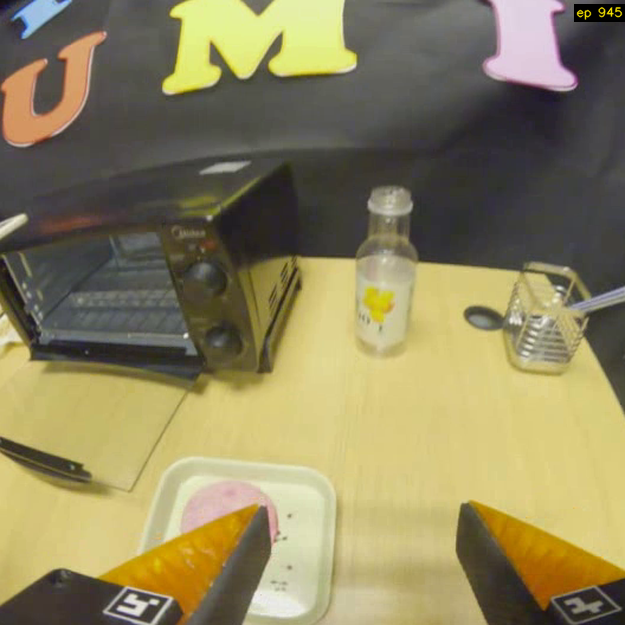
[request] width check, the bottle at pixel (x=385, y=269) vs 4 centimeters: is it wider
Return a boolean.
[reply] true
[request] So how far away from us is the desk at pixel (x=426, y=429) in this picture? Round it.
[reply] Looks like 38 centimeters.
